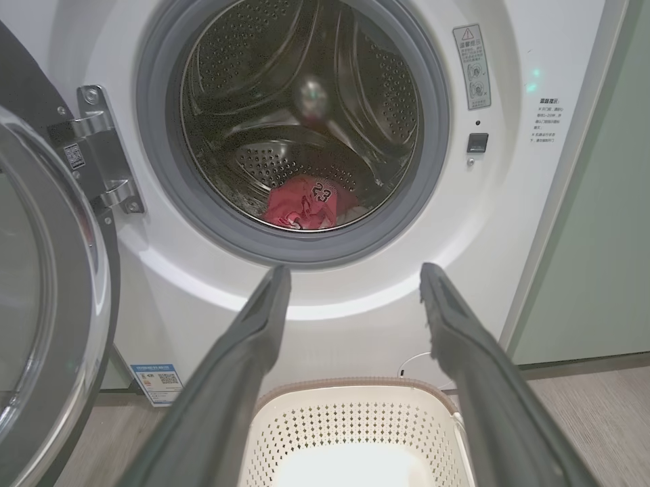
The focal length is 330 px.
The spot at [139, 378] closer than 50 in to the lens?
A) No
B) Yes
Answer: B
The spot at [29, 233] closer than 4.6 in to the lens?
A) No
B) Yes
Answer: A
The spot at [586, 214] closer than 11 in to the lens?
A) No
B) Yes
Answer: A
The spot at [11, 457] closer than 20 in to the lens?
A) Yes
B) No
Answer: A
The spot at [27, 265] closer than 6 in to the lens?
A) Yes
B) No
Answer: B
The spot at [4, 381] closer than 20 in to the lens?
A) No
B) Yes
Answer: B
